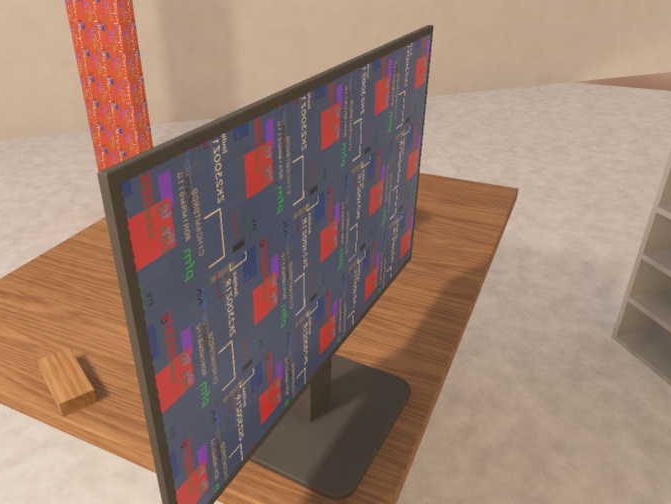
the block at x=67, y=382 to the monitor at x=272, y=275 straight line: 418 mm
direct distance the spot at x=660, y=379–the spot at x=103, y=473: 1577 mm
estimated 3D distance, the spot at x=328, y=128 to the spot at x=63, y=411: 514 mm
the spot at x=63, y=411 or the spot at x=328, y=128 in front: the spot at x=328, y=128
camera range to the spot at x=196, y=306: 439 mm
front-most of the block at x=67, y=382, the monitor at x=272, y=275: the monitor
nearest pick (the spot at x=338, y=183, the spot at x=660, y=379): the spot at x=338, y=183
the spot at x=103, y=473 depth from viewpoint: 1422 mm
